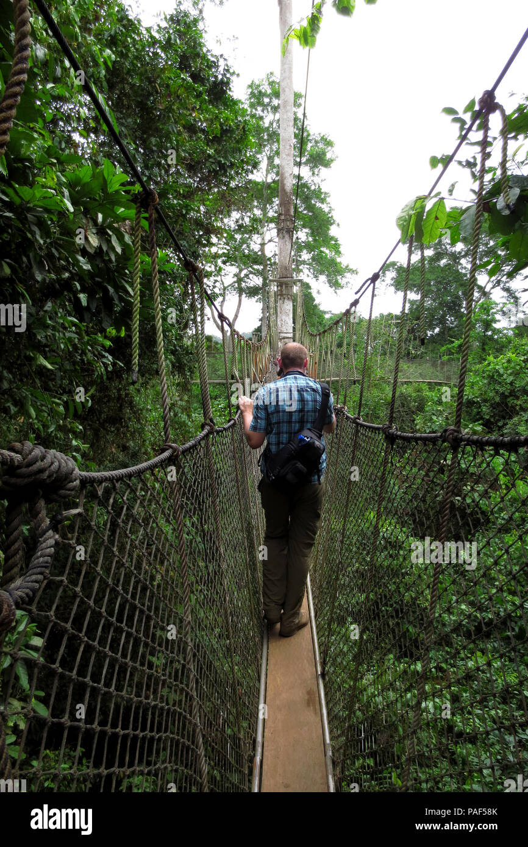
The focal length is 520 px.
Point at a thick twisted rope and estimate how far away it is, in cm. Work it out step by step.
Position in the image: (477, 226)
Opposite edges: (456, 427), (490, 91)
Apparent size = √((490 − 456)² + (427 − 91)²) = 338 px
Physical size ≈ 100.8 cm
Distance from the camera = focal length × physical size ÷ apparent size = 520 × 100.8 ÷ 338 = 155.1 cm
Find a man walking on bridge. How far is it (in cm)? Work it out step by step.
Position in the image: (297, 505)
Opposite edges: (286, 345), (286, 634)
Apparent size = 634 − 345 = 289 px
Physical size ≈ 183.3 cm
Distance from the camera = focal length × physical size ÷ apparent size = 520 × 183.3 ÷ 289 = 329.8 cm
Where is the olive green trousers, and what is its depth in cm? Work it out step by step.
Position in the image: (287, 547)
Opposite edges: (284, 627), (296, 490)
Apparent size = √((296 − 284)² + (627 − 490)²) = 138 px
Physical size ≈ 88.0 cm
Distance from the camera = focal length × physical size ÷ apparent size = 520 × 88.0 ÷ 138 = 331.6 cm
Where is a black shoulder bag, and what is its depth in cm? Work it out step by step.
Position in the image: (298, 453)
Opposite edges: (277, 489), (329, 388)
Apparent size = √((329 − 277)² + (489 − 388)²) = 114 px
Physical size ≈ 65.3 cm
Distance from the camera = focal length × physical size ÷ apparent size = 520 × 65.3 ÷ 114 = 297.9 cm
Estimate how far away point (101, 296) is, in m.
2.584
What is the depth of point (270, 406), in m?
3.123
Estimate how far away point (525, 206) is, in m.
1.655
